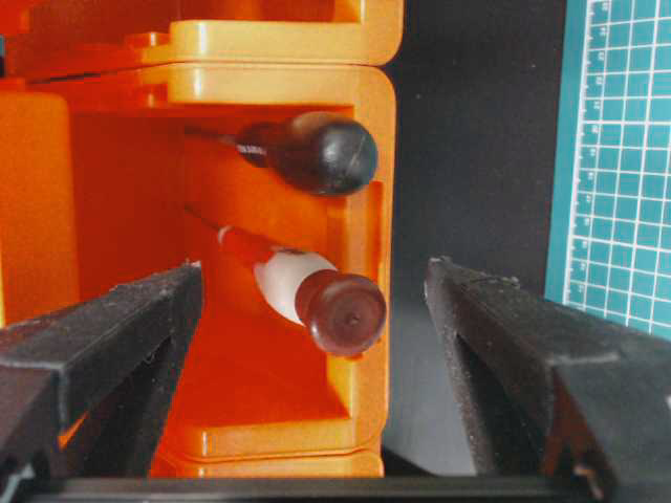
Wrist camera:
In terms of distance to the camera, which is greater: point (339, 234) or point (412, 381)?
point (412, 381)
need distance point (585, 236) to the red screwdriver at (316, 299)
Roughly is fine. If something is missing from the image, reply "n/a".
roughly 18 cm
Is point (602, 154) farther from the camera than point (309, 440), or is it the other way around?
point (602, 154)
